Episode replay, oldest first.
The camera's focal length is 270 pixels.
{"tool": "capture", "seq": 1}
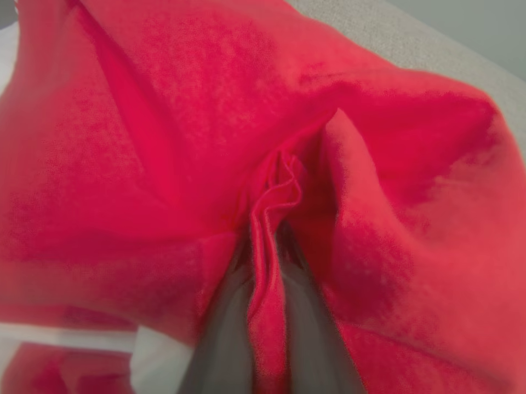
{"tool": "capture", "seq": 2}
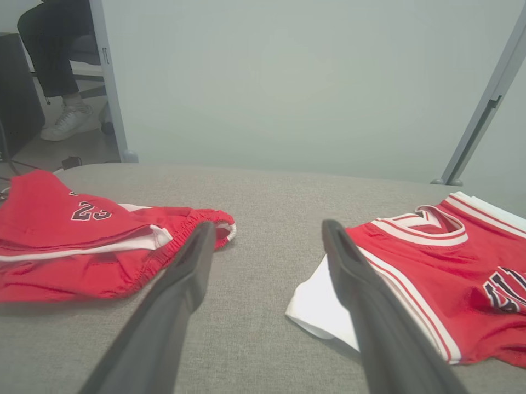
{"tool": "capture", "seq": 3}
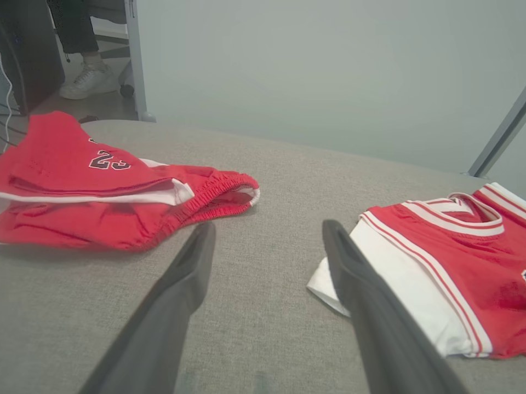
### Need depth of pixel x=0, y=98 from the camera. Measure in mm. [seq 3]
1085

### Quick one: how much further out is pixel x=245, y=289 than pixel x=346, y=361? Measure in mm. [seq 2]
50

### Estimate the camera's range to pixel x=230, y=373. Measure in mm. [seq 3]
177

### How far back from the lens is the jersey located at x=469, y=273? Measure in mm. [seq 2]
279

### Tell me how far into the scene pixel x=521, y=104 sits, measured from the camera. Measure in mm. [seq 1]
208

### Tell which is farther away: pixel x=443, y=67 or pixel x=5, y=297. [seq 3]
pixel x=443, y=67

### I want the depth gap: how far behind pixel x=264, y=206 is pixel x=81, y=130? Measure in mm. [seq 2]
1236

